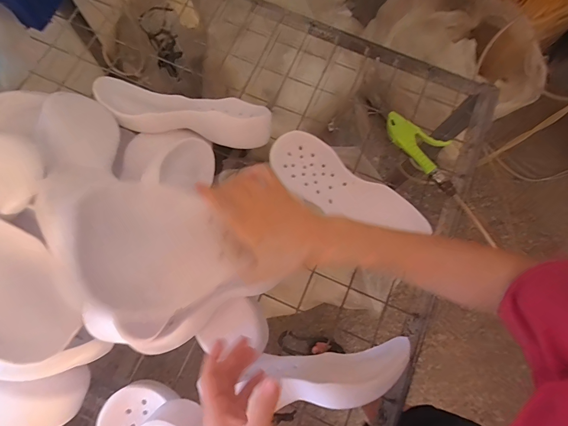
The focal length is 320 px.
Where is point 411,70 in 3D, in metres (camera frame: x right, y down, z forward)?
(0.270, -0.300, 0.684)

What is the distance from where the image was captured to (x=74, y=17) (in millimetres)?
675

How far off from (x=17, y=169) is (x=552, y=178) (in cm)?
176.8

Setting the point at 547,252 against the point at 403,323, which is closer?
the point at 403,323

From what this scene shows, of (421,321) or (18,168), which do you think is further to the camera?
(421,321)

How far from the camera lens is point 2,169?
38.5 centimetres

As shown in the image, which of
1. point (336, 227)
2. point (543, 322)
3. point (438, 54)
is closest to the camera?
point (543, 322)

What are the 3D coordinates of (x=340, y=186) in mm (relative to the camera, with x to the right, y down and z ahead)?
(95, -45, 551)

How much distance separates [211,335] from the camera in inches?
18.80

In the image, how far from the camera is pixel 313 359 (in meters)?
0.498

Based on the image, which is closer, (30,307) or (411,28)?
(30,307)

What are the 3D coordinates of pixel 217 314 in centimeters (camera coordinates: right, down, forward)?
(-9.8, 14.9, 47.7)

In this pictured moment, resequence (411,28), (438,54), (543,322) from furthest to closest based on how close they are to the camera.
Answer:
1. (411,28)
2. (438,54)
3. (543,322)

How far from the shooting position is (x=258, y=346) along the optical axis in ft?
1.624

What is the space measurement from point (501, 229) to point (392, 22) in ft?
3.355

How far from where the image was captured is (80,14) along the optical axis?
0.680 meters

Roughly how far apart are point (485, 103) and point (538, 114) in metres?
0.726

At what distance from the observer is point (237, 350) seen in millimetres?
364

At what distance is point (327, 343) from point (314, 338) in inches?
2.08

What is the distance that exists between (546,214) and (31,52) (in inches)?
74.91

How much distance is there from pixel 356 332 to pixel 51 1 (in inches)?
51.29

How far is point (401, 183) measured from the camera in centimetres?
140.2

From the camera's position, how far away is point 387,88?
70.6cm
